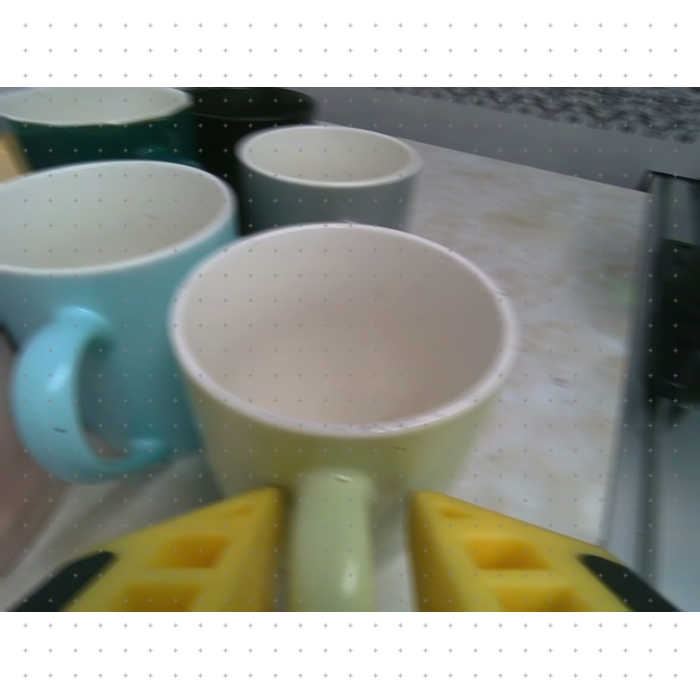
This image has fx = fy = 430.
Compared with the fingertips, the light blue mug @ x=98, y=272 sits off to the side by 63 mm left.
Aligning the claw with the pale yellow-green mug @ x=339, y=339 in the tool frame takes 2 mm left and 9 mm up.
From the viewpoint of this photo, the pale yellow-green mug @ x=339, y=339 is 153 mm away.
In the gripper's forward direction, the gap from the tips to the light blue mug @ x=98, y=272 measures 37 mm.
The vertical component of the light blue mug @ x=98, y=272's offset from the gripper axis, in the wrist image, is 43 mm up.
